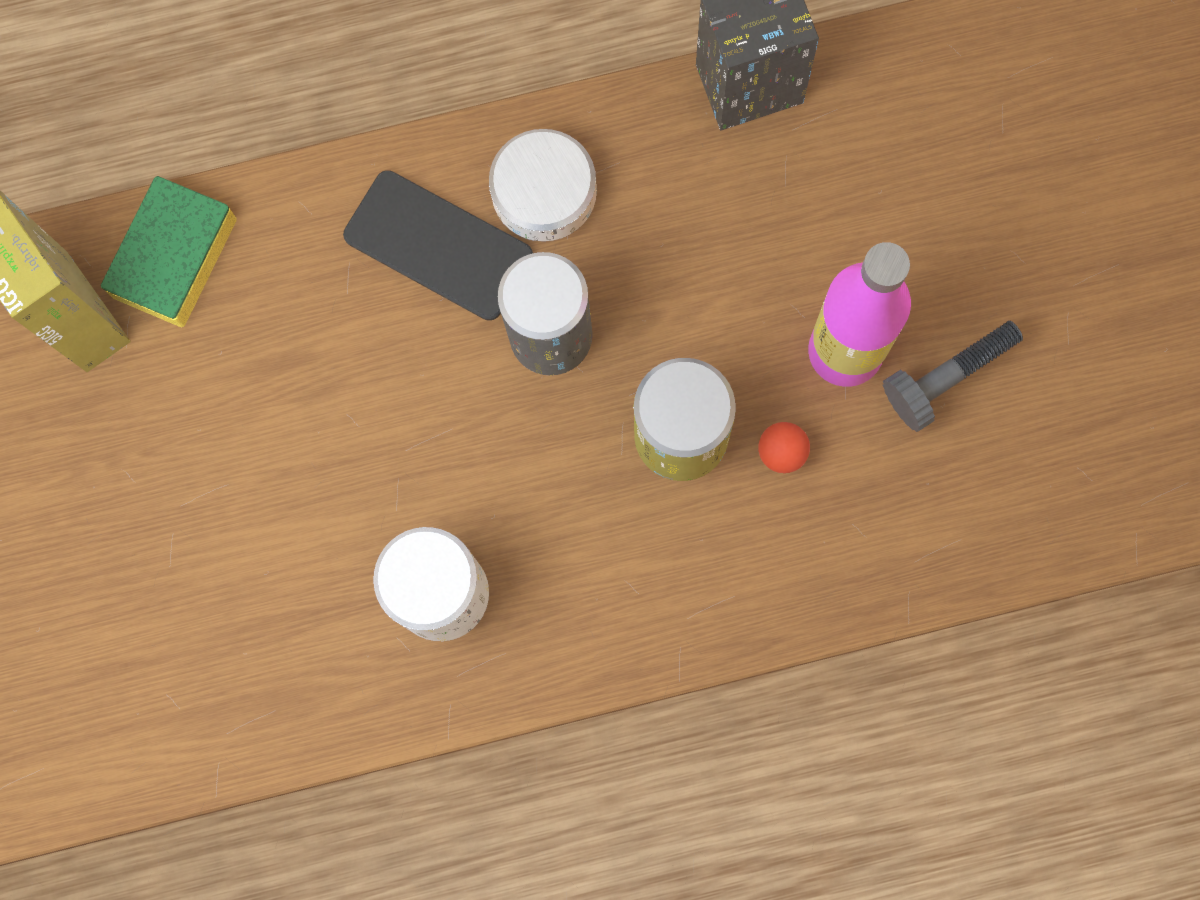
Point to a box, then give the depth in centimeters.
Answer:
[754,57], 127.4 centimeters

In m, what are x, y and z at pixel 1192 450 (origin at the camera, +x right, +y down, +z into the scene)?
(0.462, 0.000, 1.339)

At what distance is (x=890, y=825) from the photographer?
203.3 cm

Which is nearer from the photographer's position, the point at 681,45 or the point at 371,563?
the point at 371,563

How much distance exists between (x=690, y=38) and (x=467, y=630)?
1.157 m

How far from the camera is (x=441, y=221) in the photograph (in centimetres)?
138.1

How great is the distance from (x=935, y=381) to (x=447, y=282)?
1.286 ft

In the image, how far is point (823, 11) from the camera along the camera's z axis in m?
2.229

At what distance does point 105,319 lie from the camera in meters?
1.312

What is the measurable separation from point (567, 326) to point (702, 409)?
115 millimetres

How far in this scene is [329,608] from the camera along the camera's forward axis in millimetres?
1332

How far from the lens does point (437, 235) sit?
4.523 ft

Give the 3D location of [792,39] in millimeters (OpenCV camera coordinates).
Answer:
(143, -305, 1276)

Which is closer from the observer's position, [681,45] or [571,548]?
[571,548]

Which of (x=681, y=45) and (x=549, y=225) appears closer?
(x=549, y=225)

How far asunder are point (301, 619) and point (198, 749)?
125mm

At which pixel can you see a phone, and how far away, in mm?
(434,243), 1377 mm

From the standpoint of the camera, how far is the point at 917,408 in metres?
1.305

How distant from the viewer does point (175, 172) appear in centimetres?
220.8
